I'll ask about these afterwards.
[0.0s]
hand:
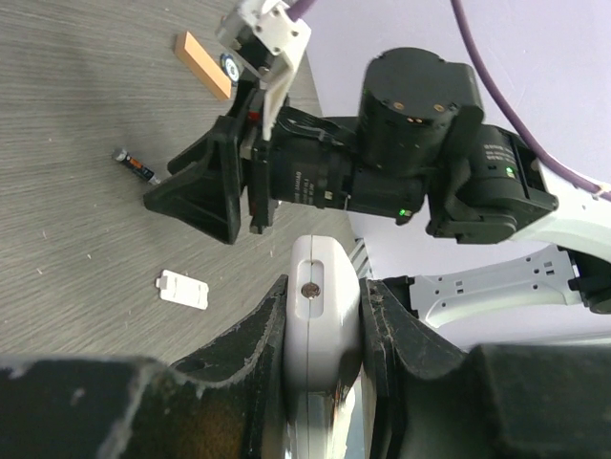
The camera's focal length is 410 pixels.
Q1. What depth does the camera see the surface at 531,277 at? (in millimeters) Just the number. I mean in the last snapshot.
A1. 457

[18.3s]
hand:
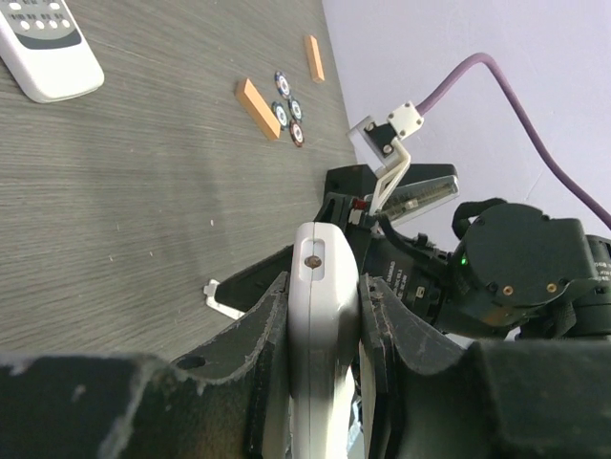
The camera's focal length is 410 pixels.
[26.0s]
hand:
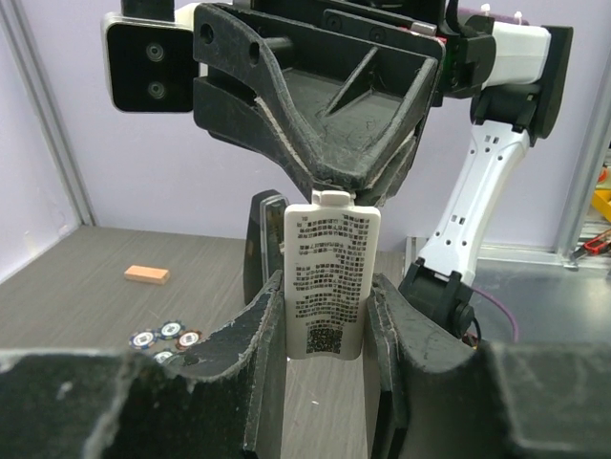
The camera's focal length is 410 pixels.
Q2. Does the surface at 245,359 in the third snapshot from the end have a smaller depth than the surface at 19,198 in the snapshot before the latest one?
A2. Yes.

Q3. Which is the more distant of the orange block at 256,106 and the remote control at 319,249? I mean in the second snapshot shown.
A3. orange block

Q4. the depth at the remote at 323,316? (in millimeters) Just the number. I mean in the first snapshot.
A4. 105

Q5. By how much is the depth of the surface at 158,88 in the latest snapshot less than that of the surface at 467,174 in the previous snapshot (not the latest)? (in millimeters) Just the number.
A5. 585

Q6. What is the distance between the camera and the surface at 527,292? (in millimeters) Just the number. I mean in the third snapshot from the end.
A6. 453

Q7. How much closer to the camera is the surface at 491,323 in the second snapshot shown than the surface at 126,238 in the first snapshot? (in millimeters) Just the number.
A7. 88

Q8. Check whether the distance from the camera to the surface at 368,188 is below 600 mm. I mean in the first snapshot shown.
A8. Yes.

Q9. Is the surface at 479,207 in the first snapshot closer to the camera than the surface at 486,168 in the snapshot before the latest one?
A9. Yes.

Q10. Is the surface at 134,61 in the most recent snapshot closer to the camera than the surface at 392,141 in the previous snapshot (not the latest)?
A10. Yes.

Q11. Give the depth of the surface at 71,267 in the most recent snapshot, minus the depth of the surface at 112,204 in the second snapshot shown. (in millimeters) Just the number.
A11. 516

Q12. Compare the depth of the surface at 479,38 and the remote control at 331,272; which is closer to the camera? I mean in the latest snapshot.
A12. remote control at 331,272

